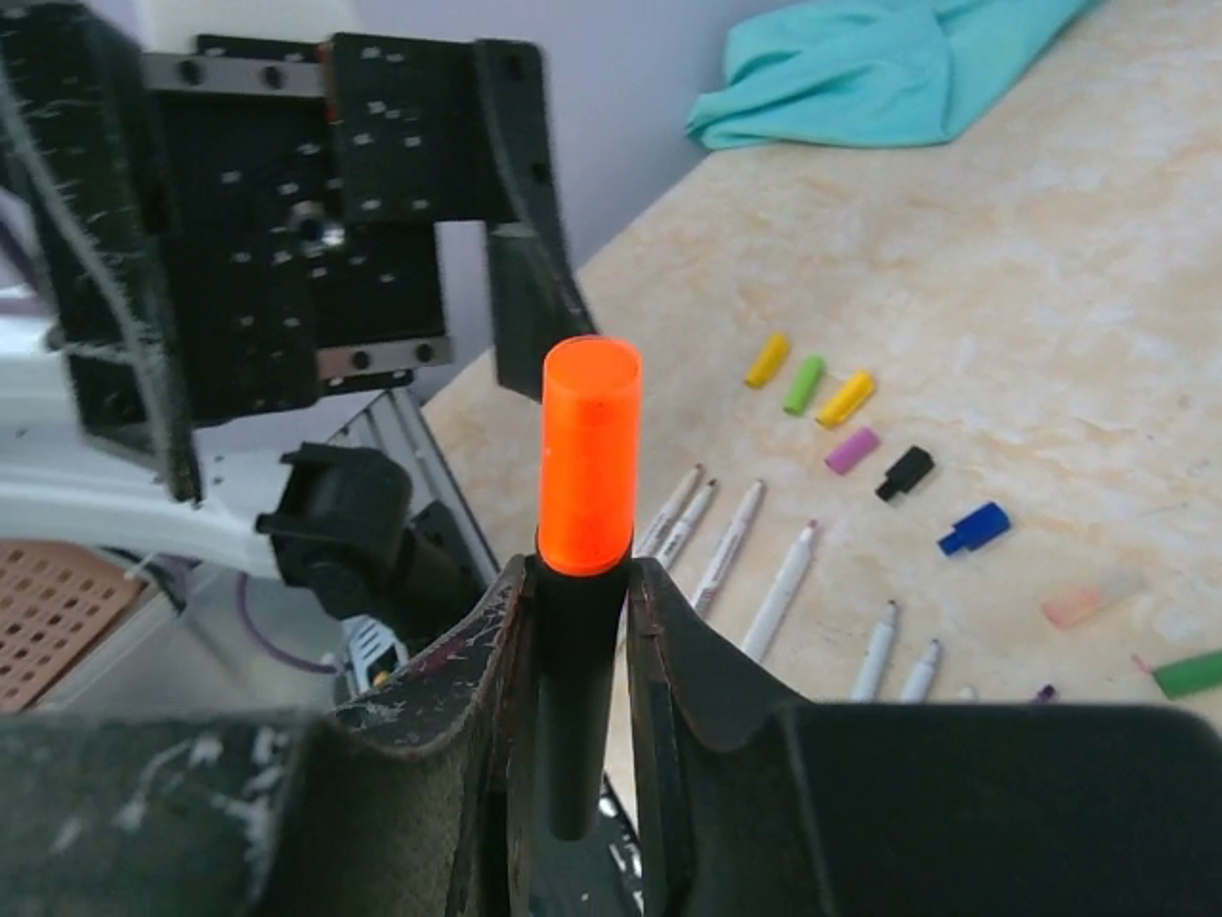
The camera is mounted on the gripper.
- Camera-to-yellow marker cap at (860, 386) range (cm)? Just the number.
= 44.7
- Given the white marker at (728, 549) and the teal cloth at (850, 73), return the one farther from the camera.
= teal cloth
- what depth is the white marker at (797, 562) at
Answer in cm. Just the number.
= 40.3
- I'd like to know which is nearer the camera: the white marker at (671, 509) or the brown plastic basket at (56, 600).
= white marker
